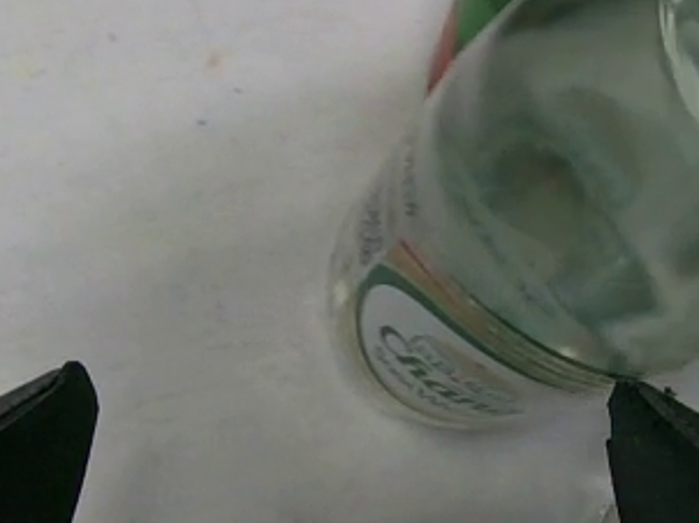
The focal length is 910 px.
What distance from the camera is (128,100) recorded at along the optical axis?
0.755ft

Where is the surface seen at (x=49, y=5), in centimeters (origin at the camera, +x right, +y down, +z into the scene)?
(-7.5, -6.4, 23.3)

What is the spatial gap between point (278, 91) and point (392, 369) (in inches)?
3.57

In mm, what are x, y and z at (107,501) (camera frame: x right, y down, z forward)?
(-53, 53, 201)

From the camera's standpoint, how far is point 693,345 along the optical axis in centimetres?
13.2

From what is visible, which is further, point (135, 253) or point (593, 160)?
point (135, 253)

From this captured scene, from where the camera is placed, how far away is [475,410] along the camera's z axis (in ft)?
0.599

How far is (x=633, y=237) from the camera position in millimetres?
120

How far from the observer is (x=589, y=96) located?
118 millimetres

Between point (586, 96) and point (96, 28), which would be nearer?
point (586, 96)

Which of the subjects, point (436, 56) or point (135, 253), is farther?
point (436, 56)

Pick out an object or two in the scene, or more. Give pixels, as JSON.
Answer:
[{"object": "clear Chang bottle", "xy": [619, 167]}]

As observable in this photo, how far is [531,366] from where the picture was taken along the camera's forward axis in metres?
0.148

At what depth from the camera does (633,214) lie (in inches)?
4.67

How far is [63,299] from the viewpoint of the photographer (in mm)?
212

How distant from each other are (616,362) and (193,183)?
125 millimetres

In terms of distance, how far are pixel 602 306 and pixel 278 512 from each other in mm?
109
